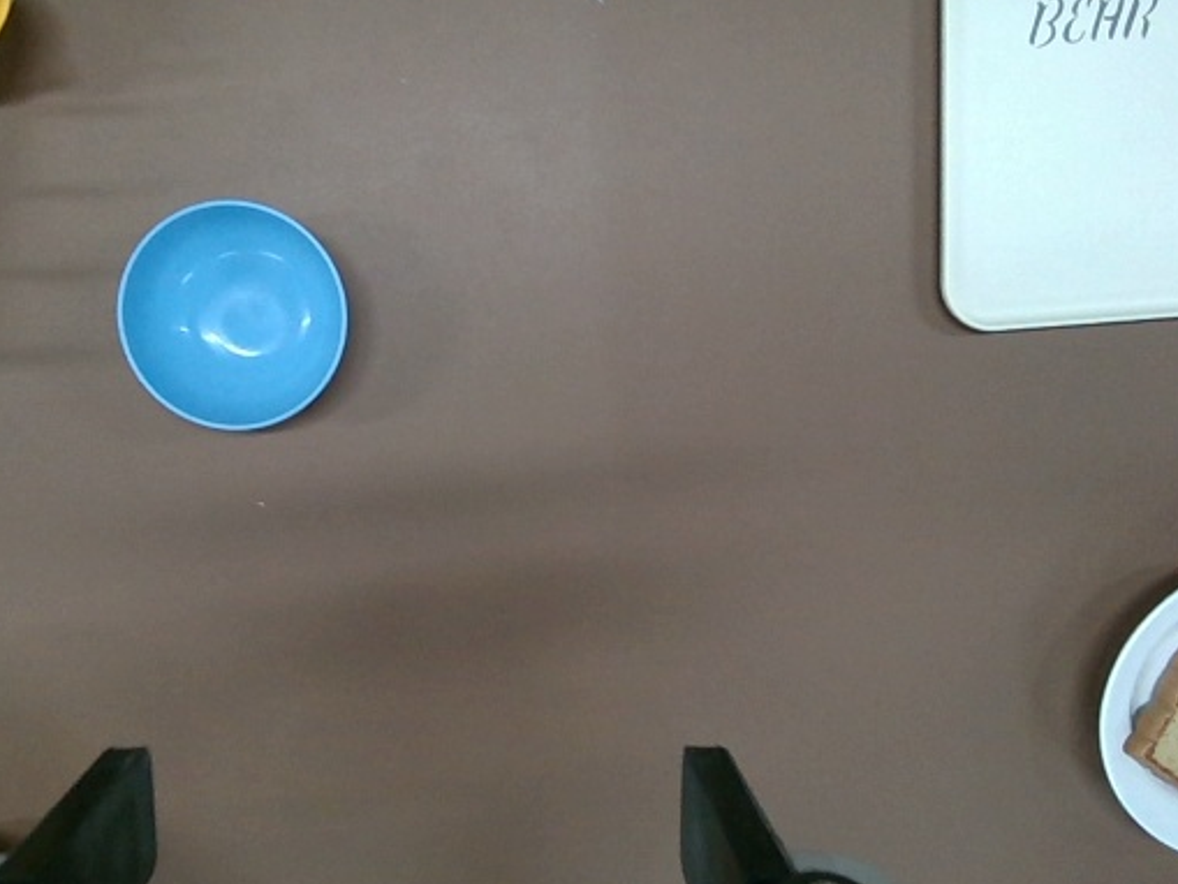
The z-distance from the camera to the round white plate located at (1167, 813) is 0.615 m.
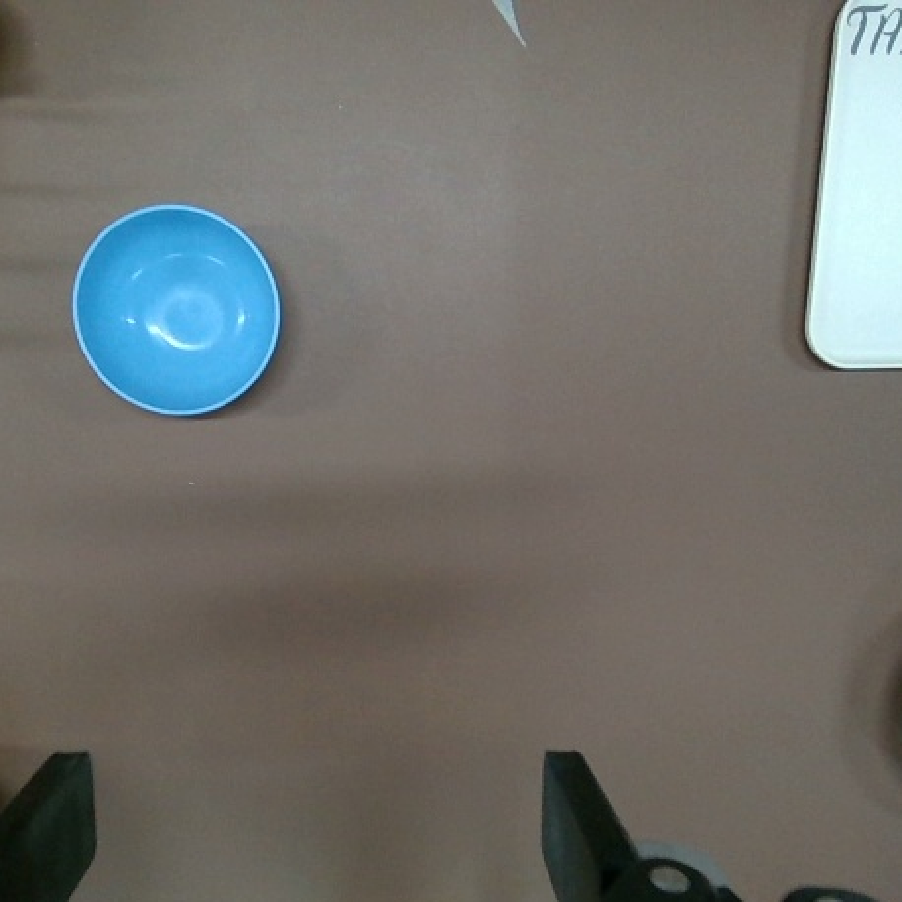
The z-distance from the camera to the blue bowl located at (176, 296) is 0.532 m.
